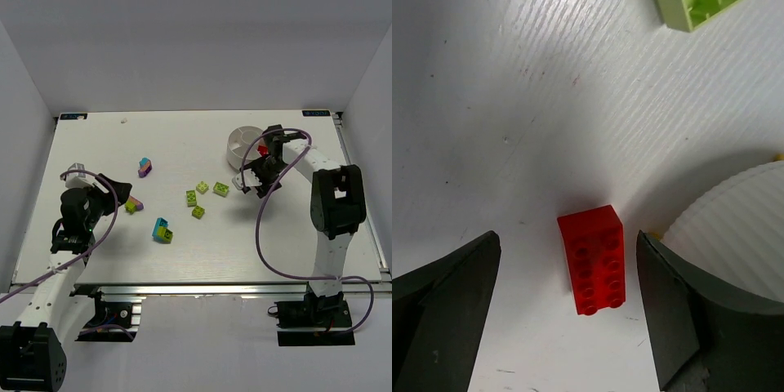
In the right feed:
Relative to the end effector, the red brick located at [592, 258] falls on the right.
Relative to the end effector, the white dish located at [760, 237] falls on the right.
